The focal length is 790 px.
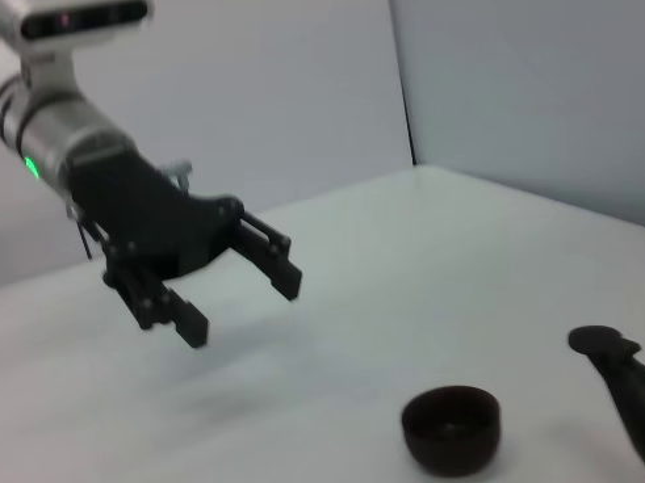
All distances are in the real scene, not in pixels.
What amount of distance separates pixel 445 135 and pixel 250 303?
371mm

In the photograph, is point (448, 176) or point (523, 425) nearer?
point (523, 425)

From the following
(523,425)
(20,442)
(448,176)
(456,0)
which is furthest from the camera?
(448,176)

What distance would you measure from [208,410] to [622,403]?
0.262 metres

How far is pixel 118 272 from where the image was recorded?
1.476ft

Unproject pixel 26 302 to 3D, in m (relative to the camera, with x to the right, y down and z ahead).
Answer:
(-0.279, 0.058, 0.761)

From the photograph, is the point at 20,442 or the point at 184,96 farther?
the point at 184,96

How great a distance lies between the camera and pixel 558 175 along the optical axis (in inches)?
30.03

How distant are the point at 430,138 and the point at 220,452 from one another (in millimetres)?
579

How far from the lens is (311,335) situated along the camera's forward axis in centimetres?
57.8

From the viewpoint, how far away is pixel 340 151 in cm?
94.3

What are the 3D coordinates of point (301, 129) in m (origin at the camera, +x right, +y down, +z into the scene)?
(-0.024, -0.129, 0.916)

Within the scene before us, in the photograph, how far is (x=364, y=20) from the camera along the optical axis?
0.915 m

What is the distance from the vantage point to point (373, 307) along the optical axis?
0.607 meters

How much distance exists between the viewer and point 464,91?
2.805ft

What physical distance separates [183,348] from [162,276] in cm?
14.7

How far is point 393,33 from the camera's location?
3.061ft

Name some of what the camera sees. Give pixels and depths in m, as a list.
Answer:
- teacup [451, 429]: 0.411 m
